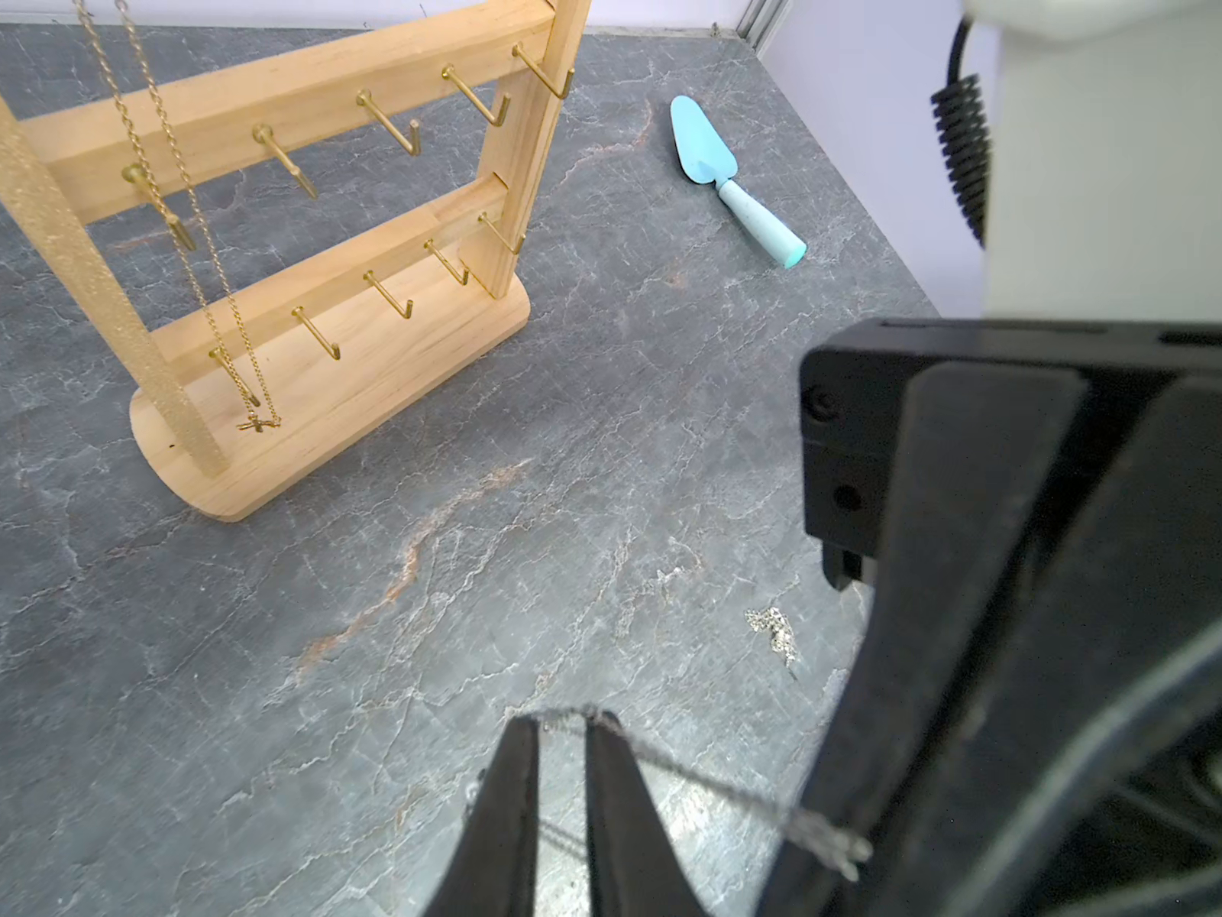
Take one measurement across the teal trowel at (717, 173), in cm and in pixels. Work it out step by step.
Actual size ≈ 19.3 cm
Opposite edges: (670, 111), (790, 267)
Apparent size = √((790 − 670)² + (267 − 111)²) = 197 px
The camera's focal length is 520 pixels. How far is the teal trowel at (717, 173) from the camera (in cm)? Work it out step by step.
Depth = focal length × actual size / apparent size = 520 × 19.3 / 197 = 50.9 cm
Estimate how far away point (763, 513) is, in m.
0.390
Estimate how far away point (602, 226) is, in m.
0.455
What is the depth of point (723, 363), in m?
0.436
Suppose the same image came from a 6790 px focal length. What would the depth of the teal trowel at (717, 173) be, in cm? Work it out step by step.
Depth = focal length × actual size / apparent size = 6790 × 19.3 / 197 = 665.2 cm
